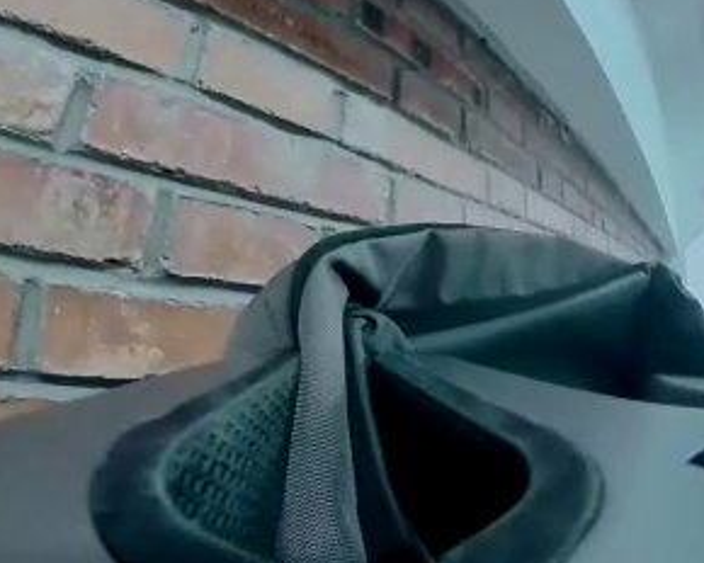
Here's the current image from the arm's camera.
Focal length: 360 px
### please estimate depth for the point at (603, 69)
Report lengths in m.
0.382 m

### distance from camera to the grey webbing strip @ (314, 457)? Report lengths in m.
0.104 m

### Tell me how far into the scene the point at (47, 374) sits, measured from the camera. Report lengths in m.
0.158 m

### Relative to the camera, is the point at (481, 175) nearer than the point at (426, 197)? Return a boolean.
False

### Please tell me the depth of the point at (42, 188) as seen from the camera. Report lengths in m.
0.146 m

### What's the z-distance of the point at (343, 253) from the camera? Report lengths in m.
0.131 m

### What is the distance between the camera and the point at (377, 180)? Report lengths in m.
0.299 m

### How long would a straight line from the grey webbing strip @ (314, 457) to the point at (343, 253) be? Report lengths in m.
0.066 m

